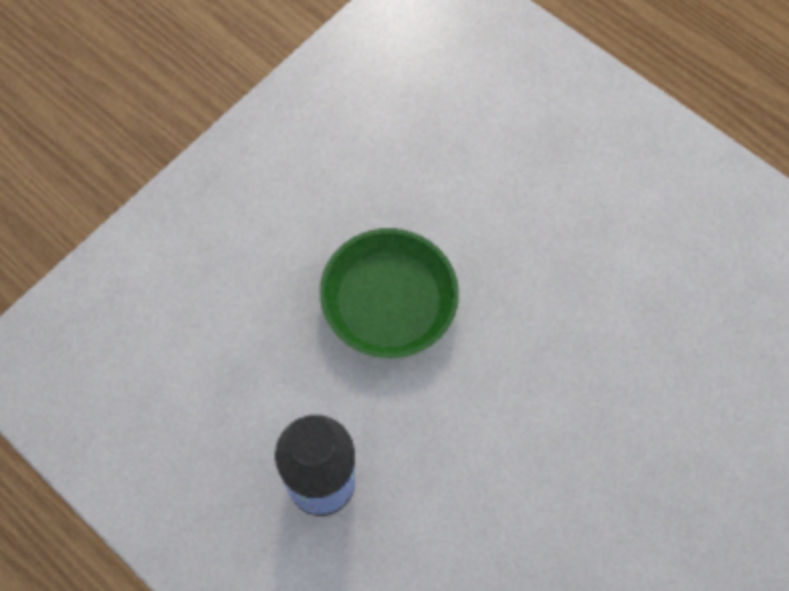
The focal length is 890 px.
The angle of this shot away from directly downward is 21°.
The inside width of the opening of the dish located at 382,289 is 11 centimeters.
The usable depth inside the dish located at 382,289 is 2 centimeters.
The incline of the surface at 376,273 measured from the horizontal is 0°.
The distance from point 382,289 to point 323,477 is 23 centimeters.
